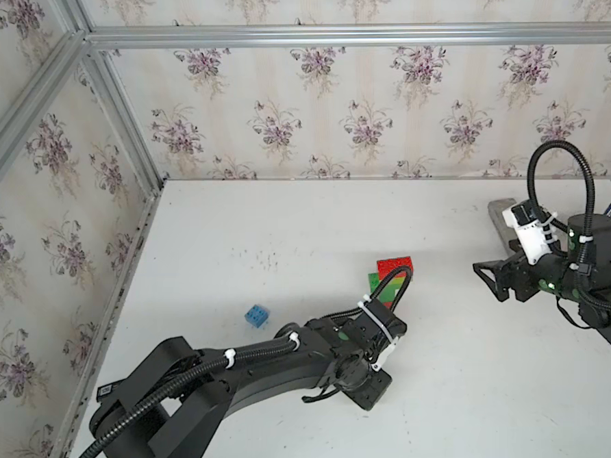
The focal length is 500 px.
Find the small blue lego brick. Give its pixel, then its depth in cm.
(257, 314), 97.0 cm
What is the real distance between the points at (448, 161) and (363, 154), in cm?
21.1
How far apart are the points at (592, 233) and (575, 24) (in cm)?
53.6
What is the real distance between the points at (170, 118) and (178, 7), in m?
0.265
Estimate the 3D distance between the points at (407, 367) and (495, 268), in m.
0.297
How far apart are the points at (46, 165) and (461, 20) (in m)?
0.806
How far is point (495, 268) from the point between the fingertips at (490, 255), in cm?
10.3
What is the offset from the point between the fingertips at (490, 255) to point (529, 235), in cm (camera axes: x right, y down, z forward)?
3.5, -3.6, -10.1
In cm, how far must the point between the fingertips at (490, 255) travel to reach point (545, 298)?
12.3
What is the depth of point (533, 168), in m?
0.662
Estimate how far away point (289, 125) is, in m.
1.154
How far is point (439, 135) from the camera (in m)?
1.174
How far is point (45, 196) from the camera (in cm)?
87.3
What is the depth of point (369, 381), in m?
0.778
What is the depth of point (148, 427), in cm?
45.9
